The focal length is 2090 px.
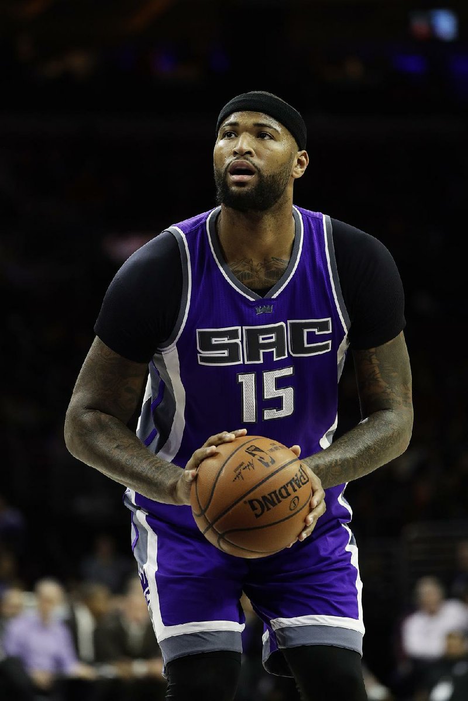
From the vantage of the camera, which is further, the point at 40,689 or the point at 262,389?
the point at 40,689

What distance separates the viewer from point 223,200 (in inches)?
280

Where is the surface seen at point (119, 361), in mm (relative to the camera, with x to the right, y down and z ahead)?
(-390, 36, 7102)

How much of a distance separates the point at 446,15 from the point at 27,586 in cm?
2201

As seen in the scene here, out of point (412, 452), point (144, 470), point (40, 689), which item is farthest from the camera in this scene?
point (412, 452)

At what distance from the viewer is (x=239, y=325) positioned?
7156 millimetres

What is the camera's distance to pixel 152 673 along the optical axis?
1781 cm

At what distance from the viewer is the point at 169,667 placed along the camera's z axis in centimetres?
694

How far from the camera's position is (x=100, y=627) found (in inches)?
726

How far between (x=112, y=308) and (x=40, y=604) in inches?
457

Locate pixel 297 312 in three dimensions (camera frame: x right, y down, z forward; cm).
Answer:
(22, -13, 726)

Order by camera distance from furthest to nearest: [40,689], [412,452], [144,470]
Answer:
1. [412,452]
2. [40,689]
3. [144,470]

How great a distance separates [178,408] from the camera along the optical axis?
7.30 metres

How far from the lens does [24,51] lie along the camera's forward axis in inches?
1390

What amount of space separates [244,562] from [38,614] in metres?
11.5

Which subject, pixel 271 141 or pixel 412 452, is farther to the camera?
pixel 412 452

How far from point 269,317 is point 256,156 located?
1.87 ft

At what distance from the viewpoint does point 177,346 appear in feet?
23.5

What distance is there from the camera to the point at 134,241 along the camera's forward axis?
3544 centimetres

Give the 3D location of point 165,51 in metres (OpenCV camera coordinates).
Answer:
(-1.30, -5.71, 39.94)

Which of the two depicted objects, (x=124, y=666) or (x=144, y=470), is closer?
(x=144, y=470)

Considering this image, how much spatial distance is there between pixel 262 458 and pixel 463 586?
49.5 feet

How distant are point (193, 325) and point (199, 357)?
0.11 meters
